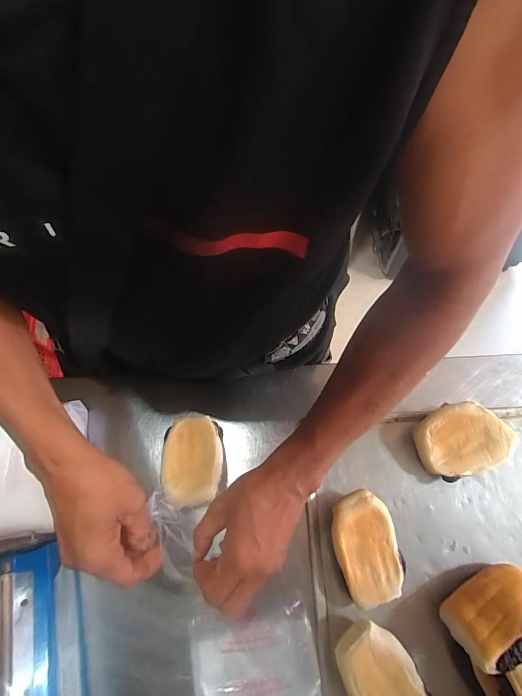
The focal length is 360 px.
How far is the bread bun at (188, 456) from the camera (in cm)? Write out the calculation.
Edges: (192, 414), (192, 507)
Actual size: about 11.7 cm
Size in the image = 507 - 414 = 93 px
Distance = focal length * actual size / size in the image = 360 * 11.7 / 93 = 45.3 cm
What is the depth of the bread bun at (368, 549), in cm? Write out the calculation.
Edges: (353, 491), (382, 605)
Actual size: about 13.4 cm
Size in the image = sqrt((382 - 353)^2 + (605 - 491)^2) = 118 px
Distance = focal length * actual size / size in the image = 360 * 13.4 / 118 = 40.9 cm
